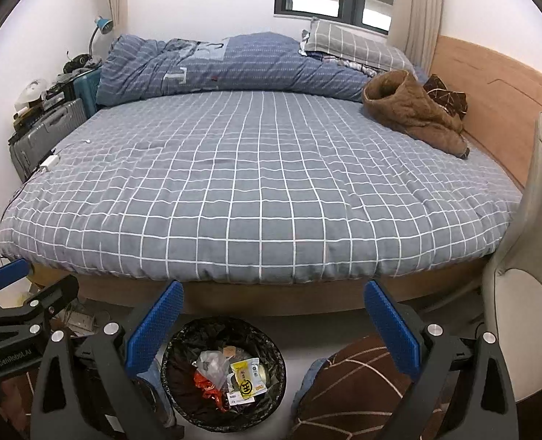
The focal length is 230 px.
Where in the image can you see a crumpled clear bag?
(212, 367)

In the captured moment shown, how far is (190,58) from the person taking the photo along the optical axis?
84.8 centimetres

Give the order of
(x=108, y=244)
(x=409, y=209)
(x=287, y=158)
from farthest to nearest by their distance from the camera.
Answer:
(x=287, y=158)
(x=409, y=209)
(x=108, y=244)

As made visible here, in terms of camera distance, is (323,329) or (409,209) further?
(323,329)

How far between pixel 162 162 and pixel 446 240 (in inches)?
25.04

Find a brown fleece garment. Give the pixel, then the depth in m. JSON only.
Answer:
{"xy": [413, 115], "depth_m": 0.643}

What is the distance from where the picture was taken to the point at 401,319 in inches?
2.96

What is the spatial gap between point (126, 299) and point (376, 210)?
1.943 ft

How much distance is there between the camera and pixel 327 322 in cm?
72.0

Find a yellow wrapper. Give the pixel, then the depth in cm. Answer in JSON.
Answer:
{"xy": [247, 381], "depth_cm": 47.6}

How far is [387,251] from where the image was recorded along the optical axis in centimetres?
34.2

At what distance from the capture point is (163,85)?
89.2cm

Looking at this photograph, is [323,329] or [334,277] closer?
[334,277]

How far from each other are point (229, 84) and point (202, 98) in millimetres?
156

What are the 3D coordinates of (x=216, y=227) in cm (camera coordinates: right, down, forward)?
(-8.3, 1.1, 33.7)

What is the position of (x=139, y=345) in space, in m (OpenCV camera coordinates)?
(-0.049, 0.047, 0.064)

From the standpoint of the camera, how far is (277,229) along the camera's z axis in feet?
1.107

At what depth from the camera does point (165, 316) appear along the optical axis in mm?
90

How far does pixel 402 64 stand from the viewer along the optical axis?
2.786 ft

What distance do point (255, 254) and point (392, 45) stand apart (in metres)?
1.628
